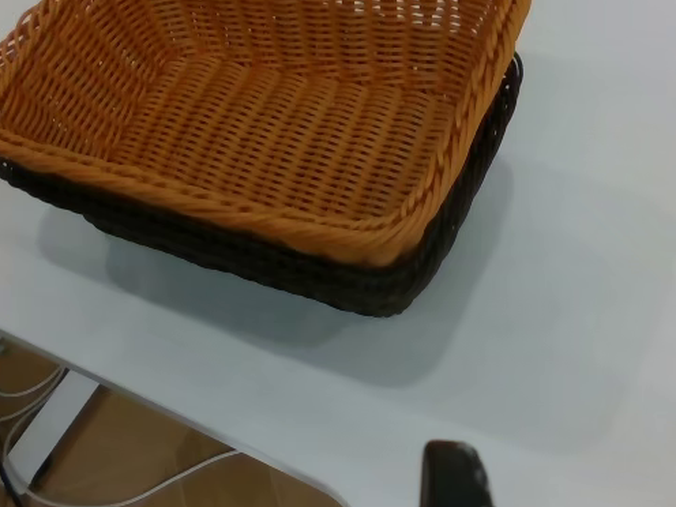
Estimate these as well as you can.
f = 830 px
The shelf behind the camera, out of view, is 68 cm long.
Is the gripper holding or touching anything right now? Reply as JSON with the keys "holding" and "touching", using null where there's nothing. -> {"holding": null, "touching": null}
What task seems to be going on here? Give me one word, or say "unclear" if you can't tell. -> Unclear
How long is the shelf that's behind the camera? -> The shelf behind the camera is 68 cm long.
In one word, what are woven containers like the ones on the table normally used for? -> Storage
how much deeper in the frame is the brown basket at (265, 102) than point (665, 492) -> ~4.3 inches
